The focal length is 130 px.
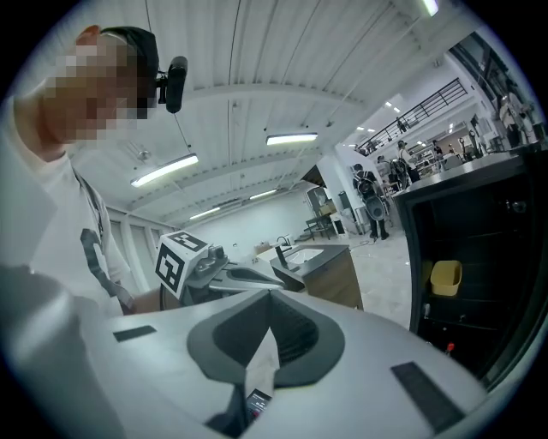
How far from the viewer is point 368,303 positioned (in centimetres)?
106.0

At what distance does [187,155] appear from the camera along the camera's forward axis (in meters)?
1.709

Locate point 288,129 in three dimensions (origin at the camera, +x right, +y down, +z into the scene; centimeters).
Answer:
(35.6, -201.7, 241.3)

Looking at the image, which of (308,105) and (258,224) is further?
(258,224)

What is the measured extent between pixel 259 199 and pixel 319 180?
2.513 meters

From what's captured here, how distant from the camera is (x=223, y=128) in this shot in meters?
1.794

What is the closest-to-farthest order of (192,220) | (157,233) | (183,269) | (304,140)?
1. (183,269)
2. (304,140)
3. (157,233)
4. (192,220)

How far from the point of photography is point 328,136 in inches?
120.50

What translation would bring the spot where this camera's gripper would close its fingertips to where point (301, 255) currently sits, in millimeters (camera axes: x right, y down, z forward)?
(312, 257, 1162)

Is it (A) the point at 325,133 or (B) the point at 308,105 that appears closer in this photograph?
(B) the point at 308,105

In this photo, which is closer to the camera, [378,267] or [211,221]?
[378,267]

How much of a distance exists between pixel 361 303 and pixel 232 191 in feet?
15.097

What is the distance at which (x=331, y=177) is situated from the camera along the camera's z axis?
13.124 ft

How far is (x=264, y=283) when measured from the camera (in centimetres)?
16.7

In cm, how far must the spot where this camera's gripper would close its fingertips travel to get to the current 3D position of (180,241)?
13.7

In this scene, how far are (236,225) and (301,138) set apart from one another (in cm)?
357.2

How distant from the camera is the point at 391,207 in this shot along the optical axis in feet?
9.049

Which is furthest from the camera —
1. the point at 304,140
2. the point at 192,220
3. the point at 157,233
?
the point at 192,220

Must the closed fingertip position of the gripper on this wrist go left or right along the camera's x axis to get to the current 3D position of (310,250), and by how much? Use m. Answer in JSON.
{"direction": "right", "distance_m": 0.406}

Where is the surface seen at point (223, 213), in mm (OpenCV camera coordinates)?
(-1805, -424, 4760)

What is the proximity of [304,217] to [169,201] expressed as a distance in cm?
472.4

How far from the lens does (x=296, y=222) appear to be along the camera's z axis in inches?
199.59

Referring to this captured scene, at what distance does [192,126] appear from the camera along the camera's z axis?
1489 mm

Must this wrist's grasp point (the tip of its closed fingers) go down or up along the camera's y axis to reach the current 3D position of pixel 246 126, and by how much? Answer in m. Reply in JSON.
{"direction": "up", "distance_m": 1.781}

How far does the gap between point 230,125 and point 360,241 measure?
362.1cm

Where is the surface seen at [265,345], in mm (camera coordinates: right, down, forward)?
(-67, 1253, 1060)

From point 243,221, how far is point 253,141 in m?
2.973
